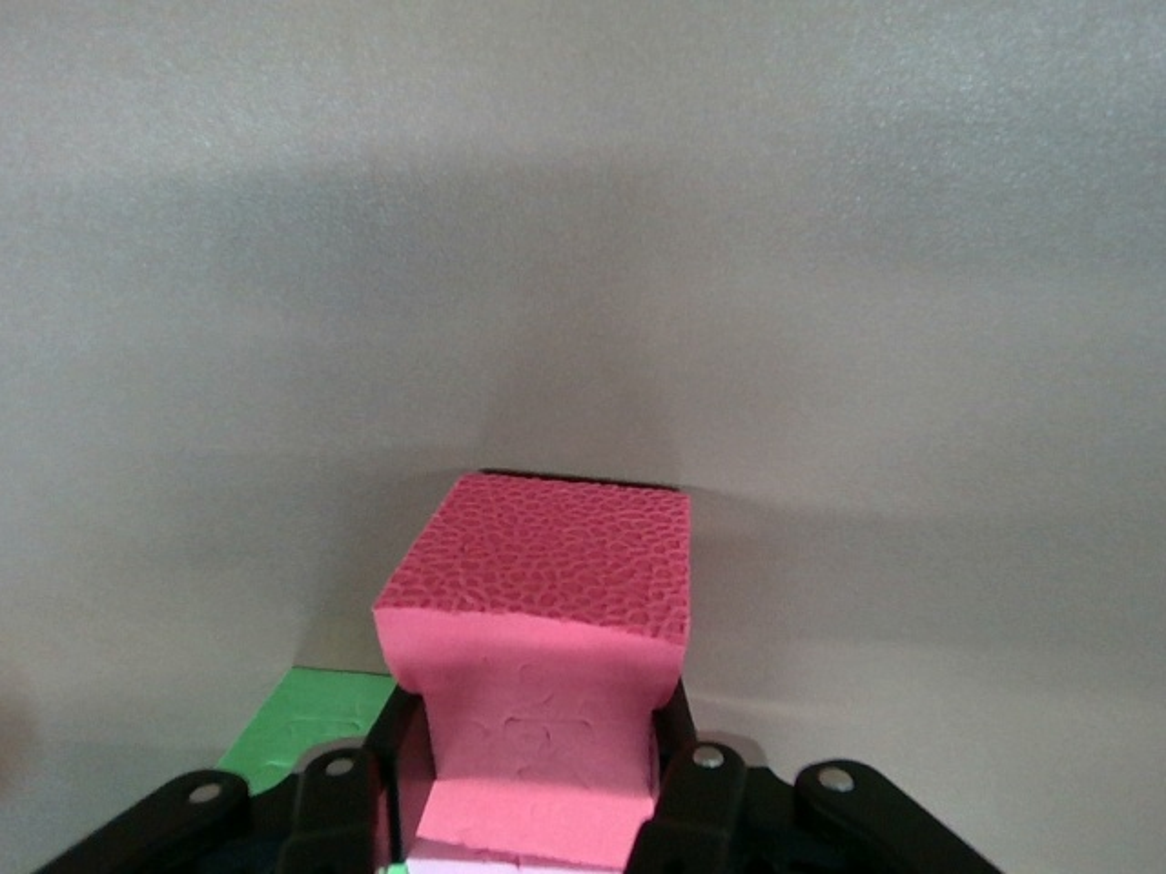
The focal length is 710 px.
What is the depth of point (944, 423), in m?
0.168
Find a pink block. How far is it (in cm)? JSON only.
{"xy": [532, 610], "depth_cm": 12.7}
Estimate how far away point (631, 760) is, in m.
0.138
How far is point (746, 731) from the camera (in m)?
0.209
